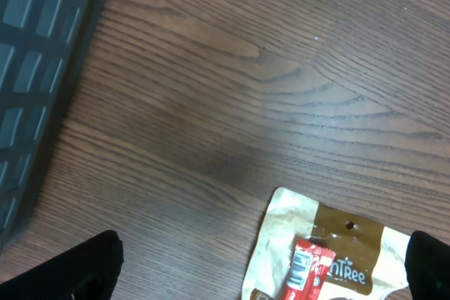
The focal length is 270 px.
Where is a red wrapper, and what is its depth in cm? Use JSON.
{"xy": [313, 257], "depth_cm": 22.8}
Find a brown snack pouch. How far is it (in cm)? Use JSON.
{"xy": [369, 245], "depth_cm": 25.1}
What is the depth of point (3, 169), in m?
0.173
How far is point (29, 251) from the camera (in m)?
0.251
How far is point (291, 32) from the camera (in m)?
0.232
